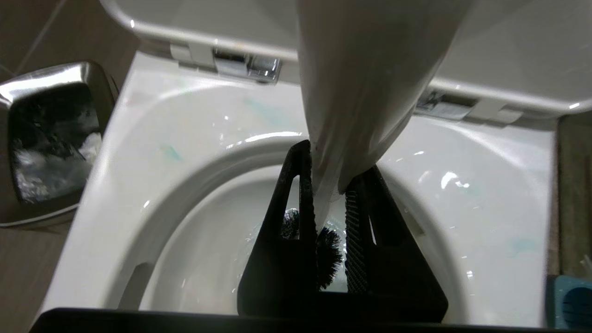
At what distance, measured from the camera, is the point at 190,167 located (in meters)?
0.266

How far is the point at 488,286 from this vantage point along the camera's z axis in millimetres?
239

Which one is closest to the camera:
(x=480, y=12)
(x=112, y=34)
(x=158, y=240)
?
(x=480, y=12)

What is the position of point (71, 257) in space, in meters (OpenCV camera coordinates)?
(-0.181, 0.074, 0.239)

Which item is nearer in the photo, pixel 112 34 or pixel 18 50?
pixel 18 50

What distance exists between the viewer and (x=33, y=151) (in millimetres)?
440

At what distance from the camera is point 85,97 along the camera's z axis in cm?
46.2

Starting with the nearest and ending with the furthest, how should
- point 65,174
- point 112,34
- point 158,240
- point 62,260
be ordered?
point 62,260 < point 158,240 < point 65,174 < point 112,34

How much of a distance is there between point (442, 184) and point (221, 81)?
22.5 cm

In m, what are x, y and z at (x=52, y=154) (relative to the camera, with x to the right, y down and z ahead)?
(-0.388, -0.018, 0.471)

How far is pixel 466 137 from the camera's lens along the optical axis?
273 mm

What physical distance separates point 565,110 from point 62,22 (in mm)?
718

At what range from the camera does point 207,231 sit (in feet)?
1.101

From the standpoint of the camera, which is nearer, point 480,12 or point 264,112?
point 480,12

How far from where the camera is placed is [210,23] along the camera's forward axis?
240 mm

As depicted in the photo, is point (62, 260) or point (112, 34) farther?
point (112, 34)

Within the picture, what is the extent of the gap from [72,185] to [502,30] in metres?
0.532

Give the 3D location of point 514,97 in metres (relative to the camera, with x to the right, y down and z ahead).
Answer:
(0.178, -0.056, 0.240)

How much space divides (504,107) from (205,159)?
26.4 centimetres

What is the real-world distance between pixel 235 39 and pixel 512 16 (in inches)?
7.81

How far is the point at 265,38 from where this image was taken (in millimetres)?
241

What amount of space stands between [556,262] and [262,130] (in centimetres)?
67.7

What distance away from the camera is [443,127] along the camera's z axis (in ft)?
0.904
